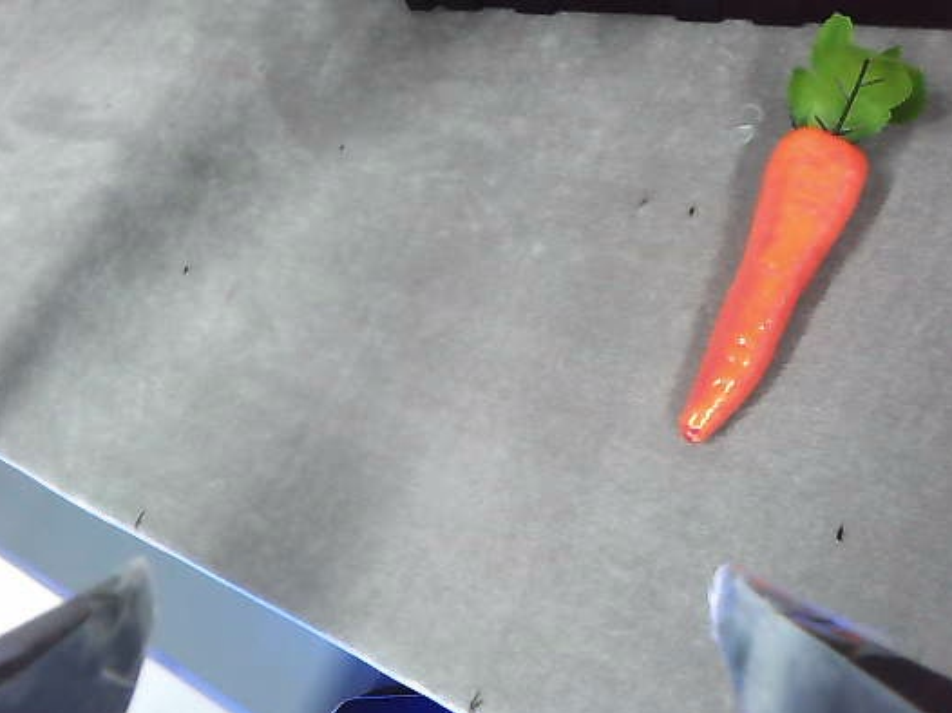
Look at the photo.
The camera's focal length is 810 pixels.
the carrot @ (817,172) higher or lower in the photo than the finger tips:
higher
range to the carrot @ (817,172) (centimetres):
33
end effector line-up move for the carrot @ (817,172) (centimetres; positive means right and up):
+15, +5
